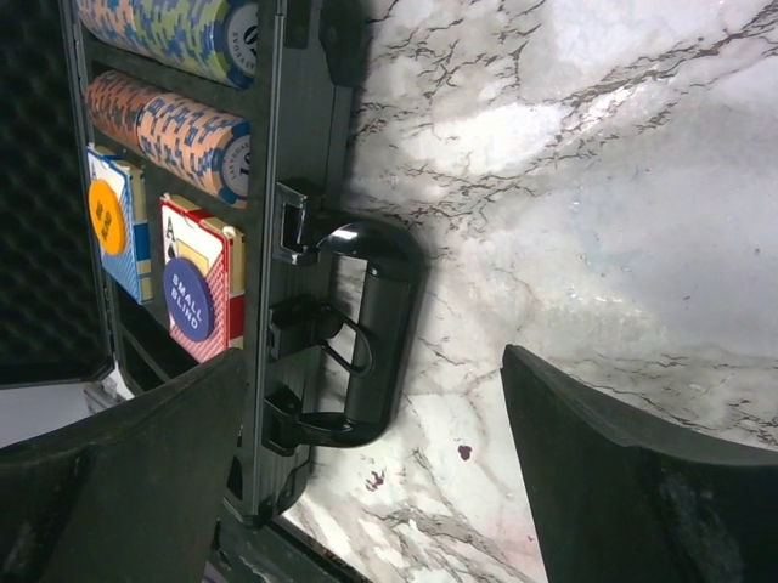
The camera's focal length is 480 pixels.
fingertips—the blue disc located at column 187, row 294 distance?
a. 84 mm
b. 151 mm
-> b.
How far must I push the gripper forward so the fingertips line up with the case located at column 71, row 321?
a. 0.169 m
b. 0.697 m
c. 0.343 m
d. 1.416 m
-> a.
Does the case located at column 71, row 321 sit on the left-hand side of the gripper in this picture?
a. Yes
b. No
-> a.
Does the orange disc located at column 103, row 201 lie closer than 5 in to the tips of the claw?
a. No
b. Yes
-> a.
